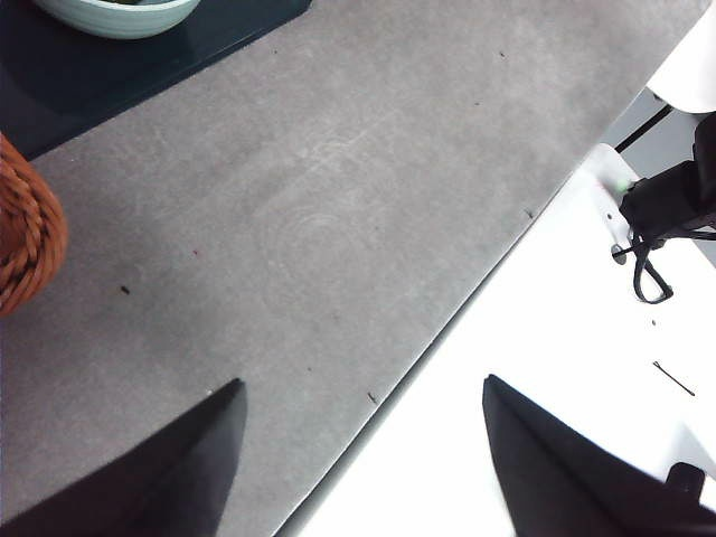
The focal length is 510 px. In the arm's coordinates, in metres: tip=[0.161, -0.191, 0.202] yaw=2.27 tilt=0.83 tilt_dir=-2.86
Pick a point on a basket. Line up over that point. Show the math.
Basket: at (34, 226)
Where the gripper would land: (234, 439)
Offset right in the image ≈ -0.101 m
Offset up in the image ≈ 0.077 m
Image right, in the arm's axes = (cos(yaw), sin(yaw)) = (cos(2.27), sin(2.27)) = (-0.644, 0.765)
Image up, in the arm's axes = (-sin(yaw), cos(yaw)) = (-0.765, -0.644)
Move = offset right × image right + offset up × image up = -0.101 × (-0.644, 0.765) + 0.077 × (-0.765, -0.644) = (0.006, -0.127) m
New position = tip + move = (0.161, -0.191) + (0.006, -0.127) = (0.167, -0.318) m
Distance to move = √(0.006² + (-0.127)²) = 0.127 m
Lined up before the move (within 0.02 m)? 0.127 ≥ 0.02, so no
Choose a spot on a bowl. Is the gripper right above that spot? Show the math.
Bowl: at (103, 25)
Where the gripper would land: (234, 439)
Offset right in the image ≈ -0.099 m
Offset up in the image ≈ 0.219 m
Image right, in the arm's axes = (cos(yaw), sin(yaw)) = (cos(2.27), sin(2.27)) = (-0.644, 0.765)
Image up, in the arm's axes = (-sin(yaw), cos(yaw)) = (-0.765, -0.644)
Move = offset right × image right + offset up × image up = -0.099 × (-0.644, 0.765) + 0.219 × (-0.765, -0.644) = (-0.104, -0.217) m
New position = tip + move = (0.161, -0.191) + (-0.104, -0.217) = (0.057, -0.408) m
Distance to move = √((-0.104)² + (-0.217)²) = 0.241 m
Lined up (within 0.02 m)? 0.241 ≥ 0.02, so no
